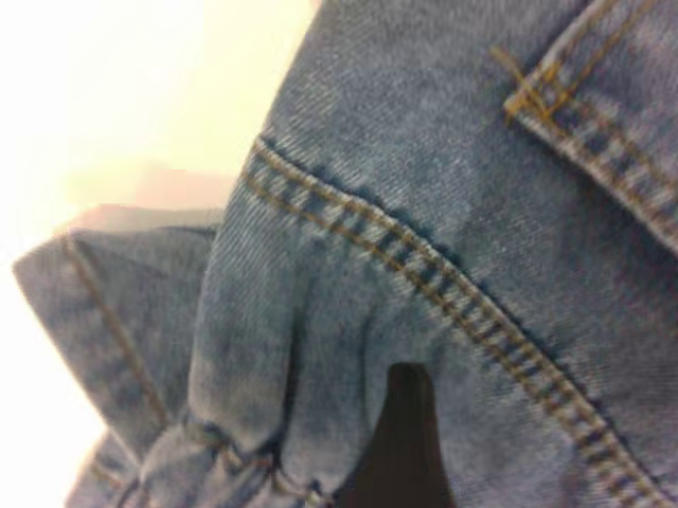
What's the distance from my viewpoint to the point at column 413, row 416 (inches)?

Measured from the camera, the point at column 413, row 416 is 4.1 inches away.

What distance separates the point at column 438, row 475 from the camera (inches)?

Along the camera's viewing axis, the point at column 438, row 475 is 3.5 inches out.

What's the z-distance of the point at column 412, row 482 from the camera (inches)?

The point at column 412, row 482 has a depth from the camera of 3.4 inches.

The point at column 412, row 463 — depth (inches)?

The point at column 412, row 463 has a depth from the camera of 3.6 inches.

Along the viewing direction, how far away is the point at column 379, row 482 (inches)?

Measured from the camera, the point at column 379, row 482 is 3.4 inches away.

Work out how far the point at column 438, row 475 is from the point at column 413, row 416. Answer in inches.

The segment joining the point at column 438, row 475 and the point at column 413, row 416 has a length of 0.6 inches.

